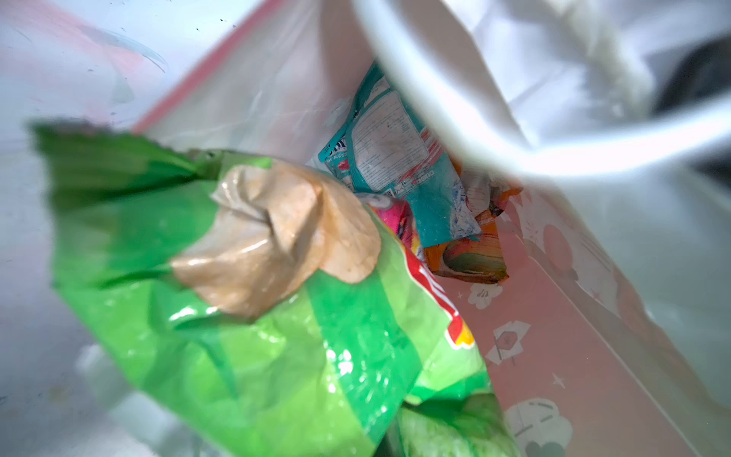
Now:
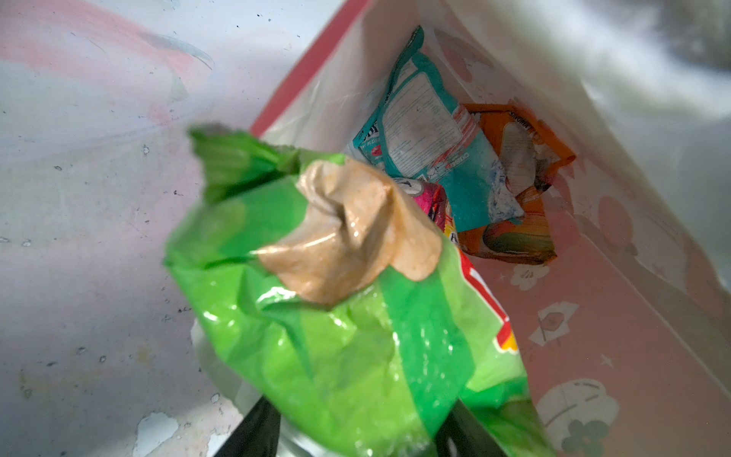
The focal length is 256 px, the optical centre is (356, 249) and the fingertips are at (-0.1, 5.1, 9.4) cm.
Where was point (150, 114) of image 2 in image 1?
[85, 116]
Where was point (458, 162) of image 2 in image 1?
[424, 179]
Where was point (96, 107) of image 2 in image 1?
[16, 105]
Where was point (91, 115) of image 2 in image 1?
[9, 113]
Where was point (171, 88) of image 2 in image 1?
[114, 89]
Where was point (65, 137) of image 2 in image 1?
out of view
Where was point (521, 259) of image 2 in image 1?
[477, 279]
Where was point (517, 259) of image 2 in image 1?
[474, 279]
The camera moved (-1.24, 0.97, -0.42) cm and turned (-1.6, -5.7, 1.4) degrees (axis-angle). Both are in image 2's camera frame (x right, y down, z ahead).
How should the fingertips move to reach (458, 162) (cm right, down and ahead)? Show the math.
In image 1: (424, 179)
Lens distortion: small, but non-square pixels can throw off triangulation
Depth by eye ≈ 19.7 cm
Right of the camera ≈ 7.9 cm
Down from the camera ≈ -6.3 cm
Offset = (right, down, depth) - fingertips = (7.9, -6.3, 19.7) - (-0.1, 5.1, 9.4) = (8.0, -11.4, 10.3) cm
Between the fingers? no
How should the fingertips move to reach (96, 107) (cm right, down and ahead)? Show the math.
In image 1: (16, 105)
Lens distortion: small
With the camera's turn undone = (16, 105) rotated by (1.6, 5.7, -1.4) degrees = (71, 120)
Disparity in x = 71 - 96 = -25 px
Pixels from centre = 71 - 356 = -285 px
Depth = (focal length × move right - pixels from centre × move ahead) / disparity = (256 × (-1.24) - (-285) × (-0.42)) / (-25) = (-317.44 - 119.7) / (-25) = -437.14 / (-25) = 17.5 cm
Right of the camera ≈ -17.7 cm
Down from the camera ≈ -9.1 cm
Offset = (right, down, depth) - fingertips = (-17.7, -9.1, 17.5) - (-0.1, 5.1, 9.4) = (-17.6, -14.2, 8.1) cm
Between the fingers? no
